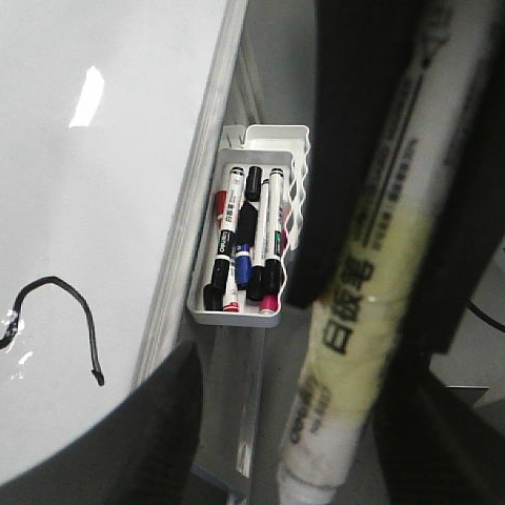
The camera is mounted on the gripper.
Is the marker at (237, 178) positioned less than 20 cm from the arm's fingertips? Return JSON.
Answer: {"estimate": false}
